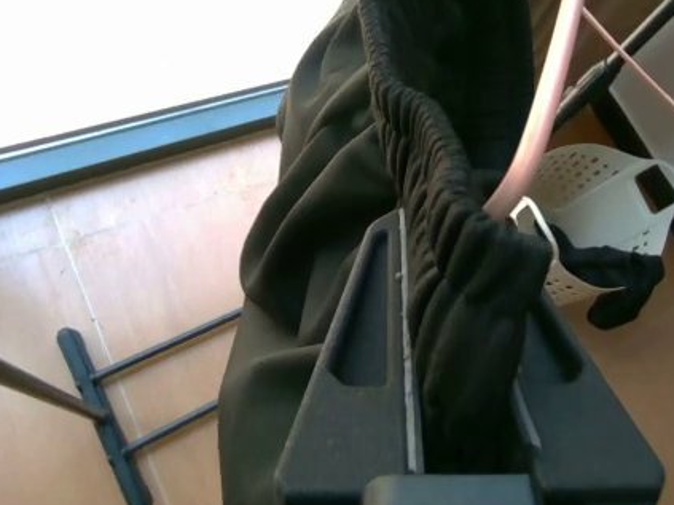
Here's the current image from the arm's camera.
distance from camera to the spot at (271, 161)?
Around 145.7 cm

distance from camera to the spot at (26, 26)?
Around 107.1 cm

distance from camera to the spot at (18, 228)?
Around 128.1 cm

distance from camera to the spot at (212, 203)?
Around 138.6 cm

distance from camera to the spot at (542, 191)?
Around 136.6 cm

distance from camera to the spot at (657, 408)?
Around 135.7 cm

